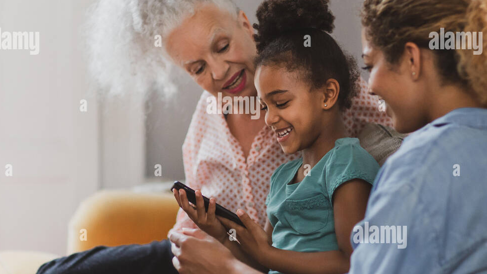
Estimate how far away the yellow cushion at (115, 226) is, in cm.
159.5
